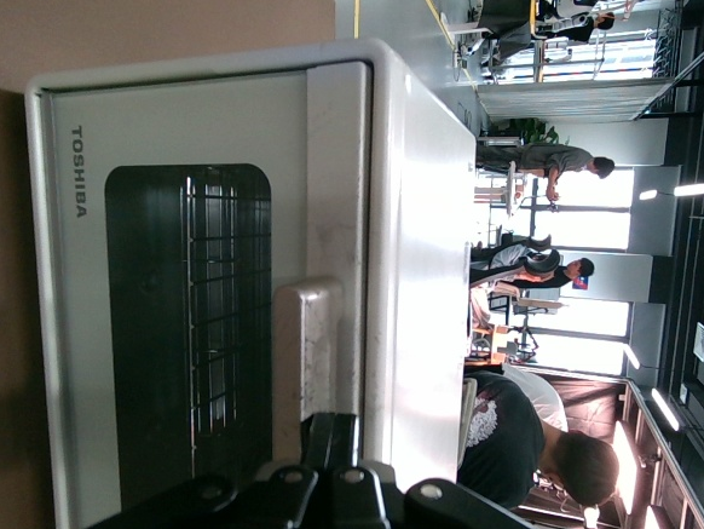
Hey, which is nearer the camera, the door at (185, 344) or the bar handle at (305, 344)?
Pretty sure it's the bar handle.
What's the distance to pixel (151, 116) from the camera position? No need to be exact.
Maybe 20 cm.
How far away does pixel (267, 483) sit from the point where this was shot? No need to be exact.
Close to 10 cm.
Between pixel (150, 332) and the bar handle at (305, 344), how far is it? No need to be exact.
About 12 cm.
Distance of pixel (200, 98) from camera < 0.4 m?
Yes.
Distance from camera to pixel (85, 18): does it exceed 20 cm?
Yes.
